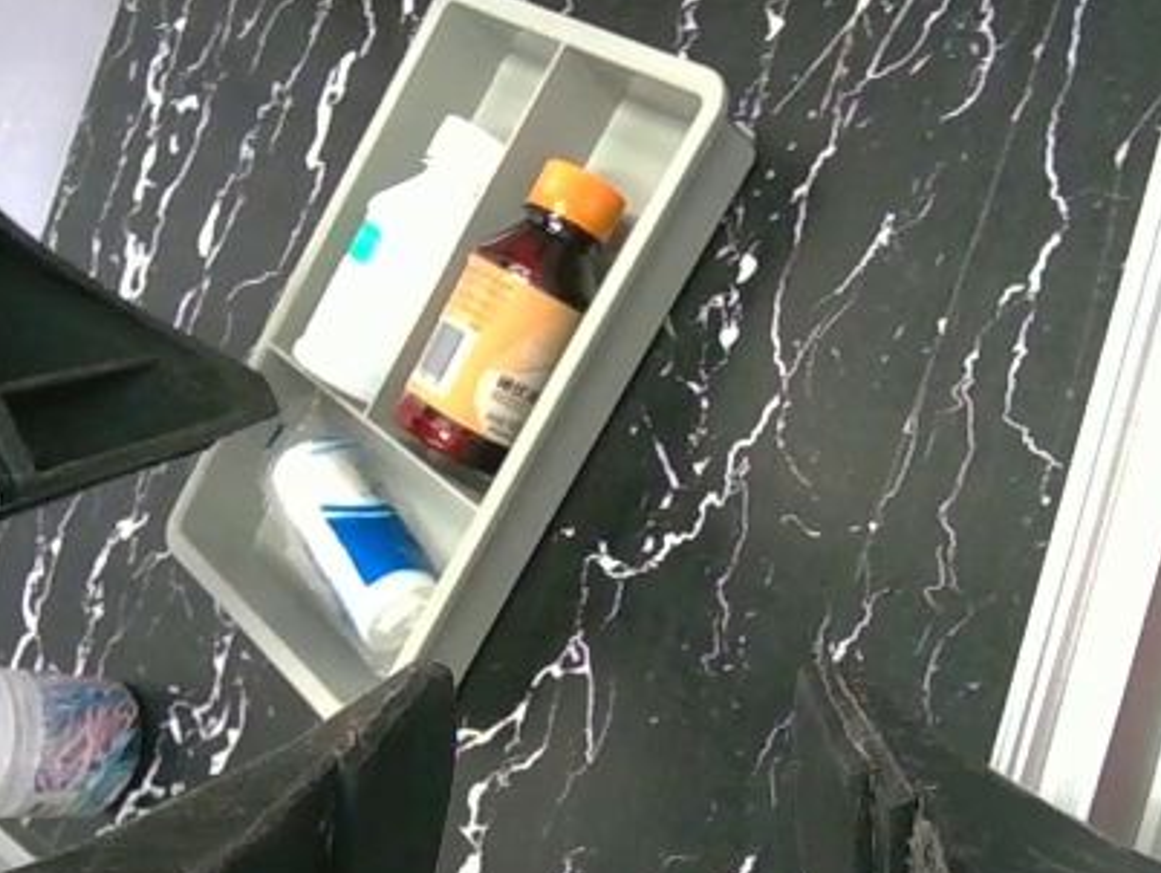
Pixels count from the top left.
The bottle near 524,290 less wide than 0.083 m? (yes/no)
Yes.

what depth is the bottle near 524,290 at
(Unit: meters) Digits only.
0.348

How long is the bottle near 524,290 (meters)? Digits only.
0.098

